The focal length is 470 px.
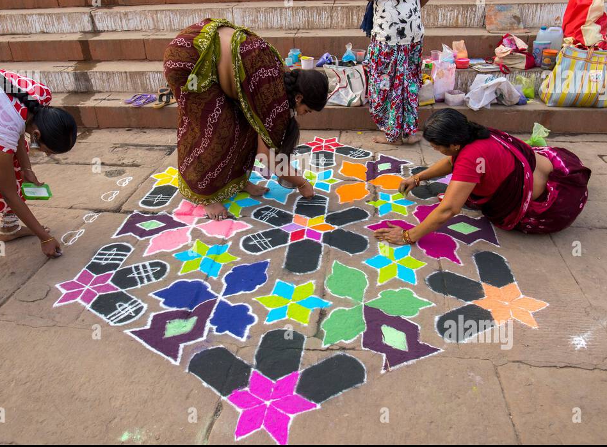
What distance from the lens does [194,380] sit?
2093 mm

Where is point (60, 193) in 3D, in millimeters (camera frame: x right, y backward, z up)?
(-1895, -3634, 233)

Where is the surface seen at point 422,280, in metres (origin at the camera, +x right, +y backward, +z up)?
(0.65, -2.64, -0.31)

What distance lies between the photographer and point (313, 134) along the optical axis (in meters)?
4.52

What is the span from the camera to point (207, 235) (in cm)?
307

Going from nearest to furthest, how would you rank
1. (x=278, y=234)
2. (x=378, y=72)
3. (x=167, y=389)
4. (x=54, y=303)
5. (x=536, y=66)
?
1. (x=167, y=389)
2. (x=54, y=303)
3. (x=278, y=234)
4. (x=378, y=72)
5. (x=536, y=66)

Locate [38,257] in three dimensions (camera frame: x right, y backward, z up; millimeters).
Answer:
(-1641, -2901, -211)

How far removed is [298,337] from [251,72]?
1514mm

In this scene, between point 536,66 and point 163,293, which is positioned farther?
point 536,66

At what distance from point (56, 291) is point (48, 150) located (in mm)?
791

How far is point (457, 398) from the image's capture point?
2.00 meters

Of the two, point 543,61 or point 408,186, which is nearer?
point 408,186

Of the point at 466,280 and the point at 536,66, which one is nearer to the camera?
the point at 466,280

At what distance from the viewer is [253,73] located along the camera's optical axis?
2728 mm

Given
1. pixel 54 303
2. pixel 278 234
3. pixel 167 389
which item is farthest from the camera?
pixel 278 234

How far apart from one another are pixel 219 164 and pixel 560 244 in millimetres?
2192

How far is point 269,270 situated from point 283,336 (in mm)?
525

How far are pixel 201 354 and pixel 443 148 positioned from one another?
1.65m

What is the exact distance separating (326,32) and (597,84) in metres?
2.68

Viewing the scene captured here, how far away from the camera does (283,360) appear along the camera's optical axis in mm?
2177

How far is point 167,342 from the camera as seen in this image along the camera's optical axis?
2.28 meters

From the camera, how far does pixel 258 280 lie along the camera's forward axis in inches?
105

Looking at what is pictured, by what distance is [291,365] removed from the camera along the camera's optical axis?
2156 millimetres
